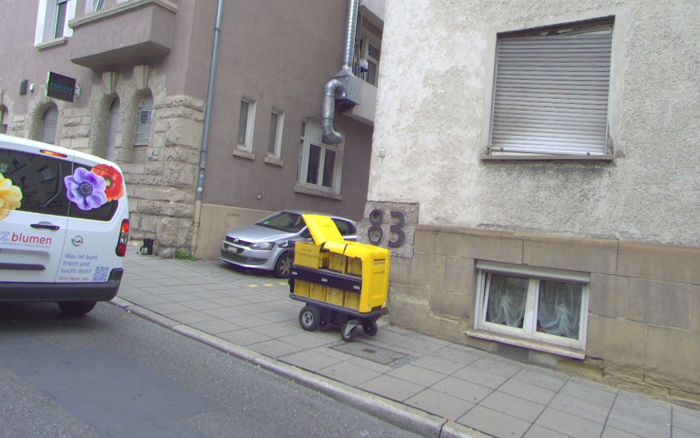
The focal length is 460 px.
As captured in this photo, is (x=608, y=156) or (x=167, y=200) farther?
(x=167, y=200)

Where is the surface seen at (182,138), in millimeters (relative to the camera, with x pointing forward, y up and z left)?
(10321, 1668, 3580)

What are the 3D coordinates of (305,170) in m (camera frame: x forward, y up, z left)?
(13.72, 1.36, 1.30)

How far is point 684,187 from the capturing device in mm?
4782

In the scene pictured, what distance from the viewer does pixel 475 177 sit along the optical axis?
621cm

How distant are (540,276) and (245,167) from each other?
8.05m

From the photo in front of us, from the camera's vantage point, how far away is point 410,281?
660 cm

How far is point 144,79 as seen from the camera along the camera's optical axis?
11.2 meters

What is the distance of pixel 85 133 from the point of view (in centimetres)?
1275

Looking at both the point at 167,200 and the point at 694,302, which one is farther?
the point at 167,200

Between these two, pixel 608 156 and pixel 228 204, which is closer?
pixel 608 156

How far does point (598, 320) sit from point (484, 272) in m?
1.51

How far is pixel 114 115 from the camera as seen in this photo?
12593 mm

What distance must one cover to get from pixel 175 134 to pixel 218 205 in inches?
71.1

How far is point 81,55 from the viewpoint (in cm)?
1211

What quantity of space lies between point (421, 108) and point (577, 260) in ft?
9.84

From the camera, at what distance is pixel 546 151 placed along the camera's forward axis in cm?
575

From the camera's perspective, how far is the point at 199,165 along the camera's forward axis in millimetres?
10681

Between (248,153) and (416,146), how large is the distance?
20.1ft

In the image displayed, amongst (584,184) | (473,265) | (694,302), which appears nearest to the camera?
(694,302)

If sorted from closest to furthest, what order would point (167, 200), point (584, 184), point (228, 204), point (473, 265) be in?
point (584, 184) → point (473, 265) → point (167, 200) → point (228, 204)

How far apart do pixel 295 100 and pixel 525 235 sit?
873 centimetres

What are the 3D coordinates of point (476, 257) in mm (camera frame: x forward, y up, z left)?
(6059, -489, -1691)
